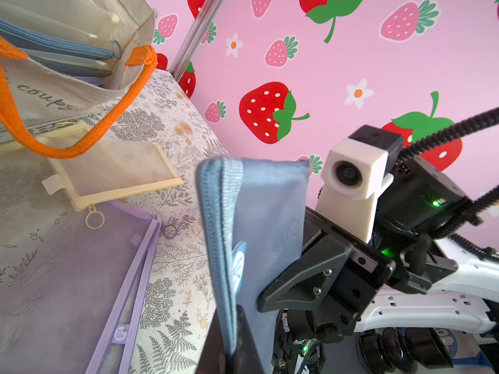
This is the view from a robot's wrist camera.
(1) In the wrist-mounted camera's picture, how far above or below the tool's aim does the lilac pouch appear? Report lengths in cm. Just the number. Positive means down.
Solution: 13.7
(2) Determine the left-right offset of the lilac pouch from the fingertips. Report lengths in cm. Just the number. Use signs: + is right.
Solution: -20.4
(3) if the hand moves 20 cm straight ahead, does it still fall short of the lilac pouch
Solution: no
